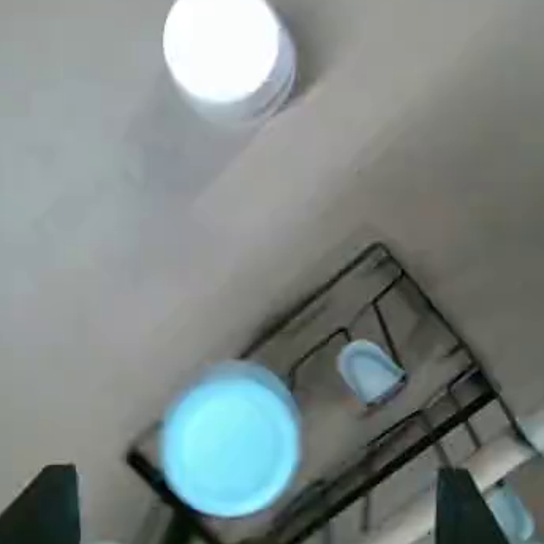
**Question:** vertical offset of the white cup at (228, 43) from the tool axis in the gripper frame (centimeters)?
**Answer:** The gripper's vertical error to the white cup at (228, 43), expressed in its own frame, is 14.4 cm up.

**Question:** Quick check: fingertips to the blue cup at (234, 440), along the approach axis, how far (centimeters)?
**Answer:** To be level with the blue cup at (234, 440), the gripper must still advance 8.8 cm.

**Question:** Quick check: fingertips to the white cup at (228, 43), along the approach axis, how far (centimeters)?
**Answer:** To be level with the white cup at (228, 43), the gripper must still advance 15.7 cm.

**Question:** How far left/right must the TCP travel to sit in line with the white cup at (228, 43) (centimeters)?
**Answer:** Laterally, the white cup at (228, 43) lies away from the gripper tips by 2.6 cm to the left.

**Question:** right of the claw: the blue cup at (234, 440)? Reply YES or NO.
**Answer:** NO.

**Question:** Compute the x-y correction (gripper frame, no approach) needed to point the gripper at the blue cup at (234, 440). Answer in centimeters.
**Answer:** The sideways and vertical offset from the gripper's axis to the blue cup at (234, 440) is 1.7 cm to the left and 2.6 cm down.

